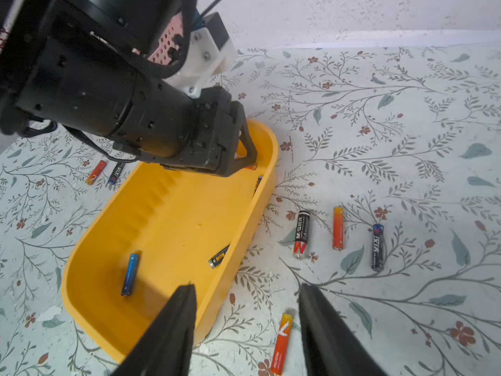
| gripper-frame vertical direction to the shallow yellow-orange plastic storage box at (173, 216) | Down |
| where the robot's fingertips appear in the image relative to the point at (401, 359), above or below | Above |
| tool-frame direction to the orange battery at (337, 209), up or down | Down |
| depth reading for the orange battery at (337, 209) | 10.4 inches |
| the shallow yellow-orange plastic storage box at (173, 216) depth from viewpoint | 12.5 inches |
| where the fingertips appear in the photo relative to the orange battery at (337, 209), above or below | Below |
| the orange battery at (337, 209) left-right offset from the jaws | Right: 3.9 inches |
